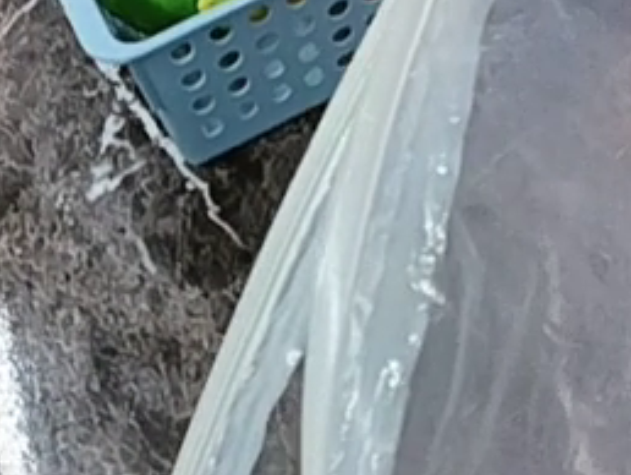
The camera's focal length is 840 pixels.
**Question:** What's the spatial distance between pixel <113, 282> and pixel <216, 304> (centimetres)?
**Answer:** The estimated distance from pixel <216, 304> to pixel <113, 282> is 4cm.

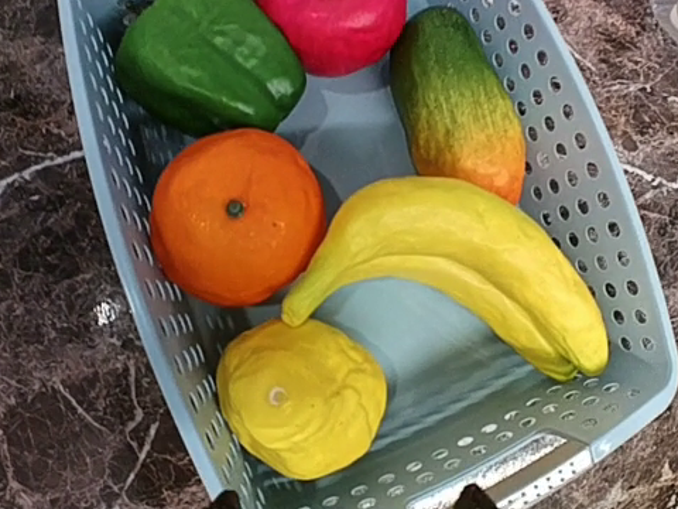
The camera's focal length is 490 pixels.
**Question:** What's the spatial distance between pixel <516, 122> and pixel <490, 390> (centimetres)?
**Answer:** The estimated distance from pixel <490, 390> to pixel <516, 122> is 14cm.

